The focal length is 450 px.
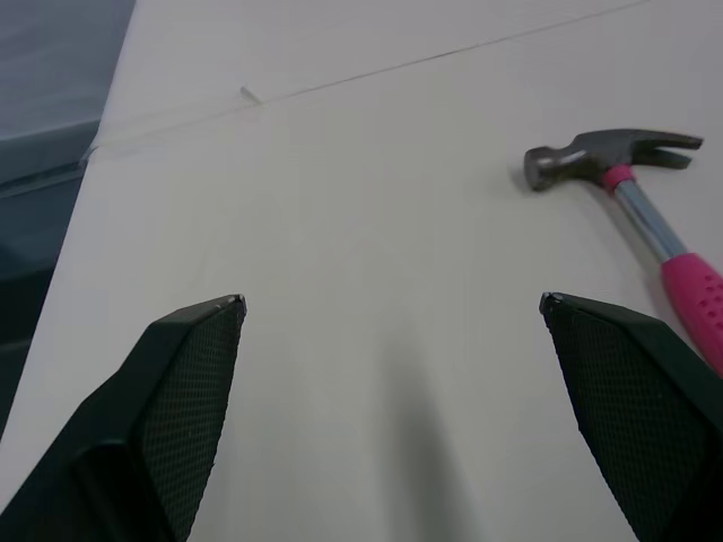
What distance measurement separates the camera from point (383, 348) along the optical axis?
0.19m

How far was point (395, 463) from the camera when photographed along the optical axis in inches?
6.36

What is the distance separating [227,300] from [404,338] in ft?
0.36

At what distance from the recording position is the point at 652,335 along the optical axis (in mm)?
70

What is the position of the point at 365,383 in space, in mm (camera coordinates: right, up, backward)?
(2, -46, -182)

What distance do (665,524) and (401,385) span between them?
0.12 m

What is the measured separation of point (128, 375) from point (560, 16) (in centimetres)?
37.6

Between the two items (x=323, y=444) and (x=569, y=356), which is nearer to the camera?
(x=569, y=356)

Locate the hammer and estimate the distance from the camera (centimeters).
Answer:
(633, 191), 19.9 centimeters

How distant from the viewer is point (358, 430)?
171 millimetres

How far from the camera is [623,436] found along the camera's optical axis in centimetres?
7.2

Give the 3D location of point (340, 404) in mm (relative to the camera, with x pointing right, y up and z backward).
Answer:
(-8, -54, -178)

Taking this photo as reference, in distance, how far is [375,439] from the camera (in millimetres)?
168

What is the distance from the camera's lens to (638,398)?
0.07 m

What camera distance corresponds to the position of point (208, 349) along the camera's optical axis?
0.08 m

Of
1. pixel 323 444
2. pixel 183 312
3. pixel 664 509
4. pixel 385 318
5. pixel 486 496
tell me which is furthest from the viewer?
pixel 385 318

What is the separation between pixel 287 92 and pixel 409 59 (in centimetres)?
9.4
